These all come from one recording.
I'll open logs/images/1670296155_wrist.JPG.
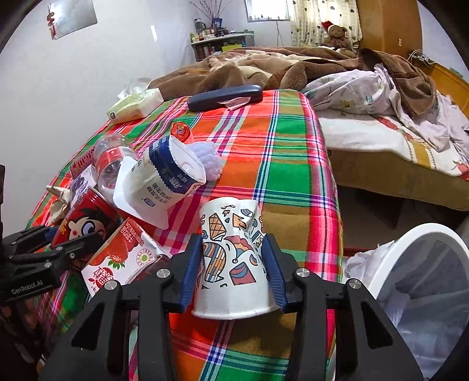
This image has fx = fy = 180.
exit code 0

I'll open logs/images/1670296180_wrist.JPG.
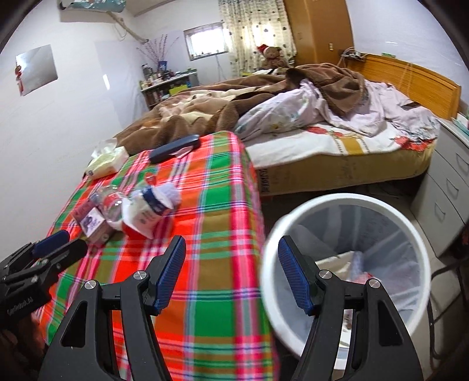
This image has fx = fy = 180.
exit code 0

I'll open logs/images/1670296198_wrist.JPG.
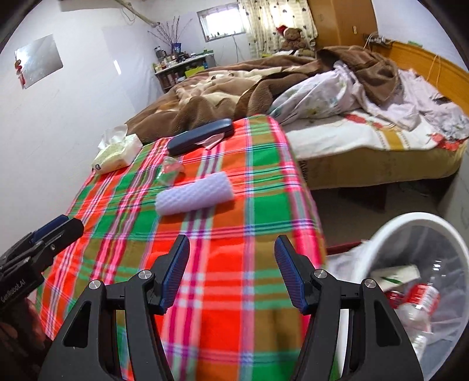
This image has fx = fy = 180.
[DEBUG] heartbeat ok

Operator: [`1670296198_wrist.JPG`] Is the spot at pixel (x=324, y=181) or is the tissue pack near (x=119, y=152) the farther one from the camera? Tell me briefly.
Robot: Probably the spot at pixel (x=324, y=181).
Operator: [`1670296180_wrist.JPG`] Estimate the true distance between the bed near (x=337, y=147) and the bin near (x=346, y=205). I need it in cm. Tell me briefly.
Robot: That's roughly 42.1 cm.
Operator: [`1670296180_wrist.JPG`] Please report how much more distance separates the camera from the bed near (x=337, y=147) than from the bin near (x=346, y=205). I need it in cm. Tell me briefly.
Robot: The bed near (x=337, y=147) is farther by 31.4 cm.
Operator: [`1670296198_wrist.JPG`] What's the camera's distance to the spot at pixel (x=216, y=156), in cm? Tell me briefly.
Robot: 31.7 cm, roughly.
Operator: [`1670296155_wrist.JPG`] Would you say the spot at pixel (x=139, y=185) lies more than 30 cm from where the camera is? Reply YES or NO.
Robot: NO
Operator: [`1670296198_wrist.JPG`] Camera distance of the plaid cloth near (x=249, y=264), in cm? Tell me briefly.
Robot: Depth: 17.2 cm.
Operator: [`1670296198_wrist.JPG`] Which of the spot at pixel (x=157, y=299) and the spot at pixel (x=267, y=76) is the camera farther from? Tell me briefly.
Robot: The spot at pixel (x=267, y=76) lies farther out.
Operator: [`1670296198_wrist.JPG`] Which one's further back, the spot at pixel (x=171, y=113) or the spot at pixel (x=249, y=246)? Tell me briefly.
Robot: The spot at pixel (x=171, y=113), I'd say.
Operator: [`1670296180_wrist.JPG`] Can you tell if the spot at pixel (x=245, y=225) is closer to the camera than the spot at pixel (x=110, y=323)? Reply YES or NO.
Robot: NO
